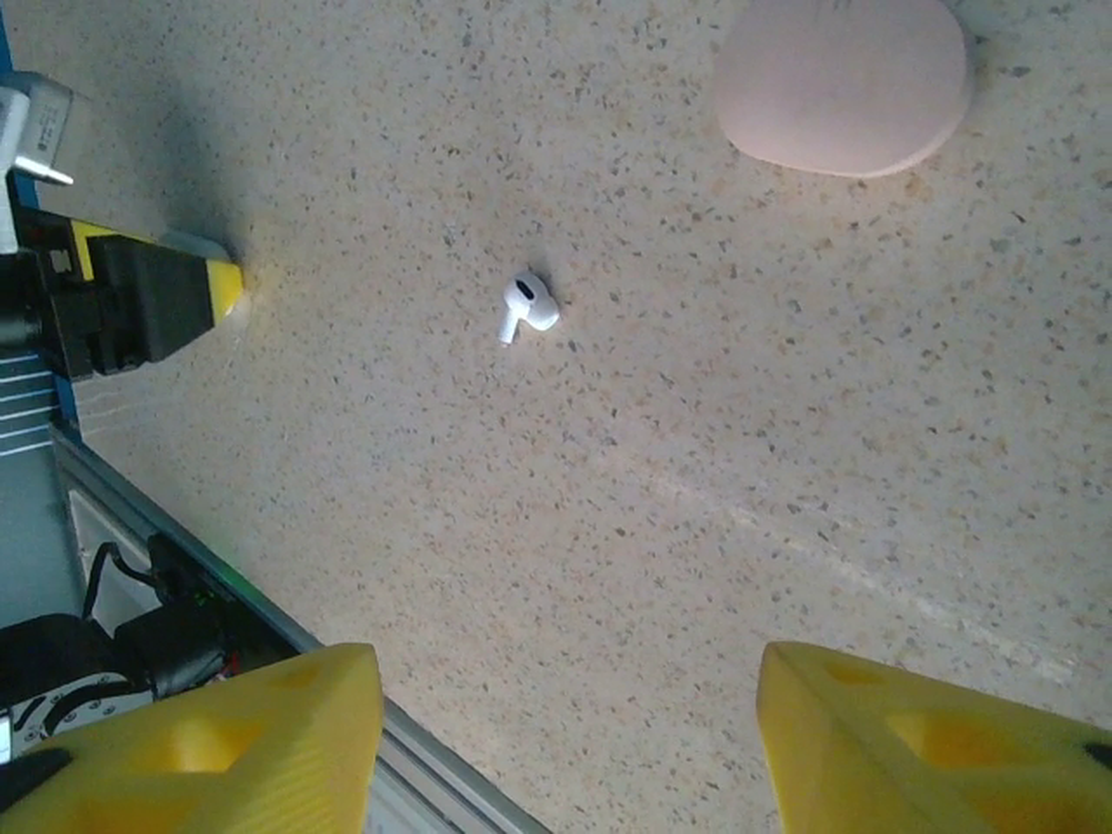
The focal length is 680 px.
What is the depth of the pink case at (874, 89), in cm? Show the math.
Real size ≈ 5.8 cm
Edge pixels: (714, 89), (966, 89)
Size in pixels = 966 - 714 = 252 px
Distance = focal length × real size / size in pixels = 680 × 5.8 / 252 = 15.7 cm
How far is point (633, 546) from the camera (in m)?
0.26
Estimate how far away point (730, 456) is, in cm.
22.8
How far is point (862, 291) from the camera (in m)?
0.19
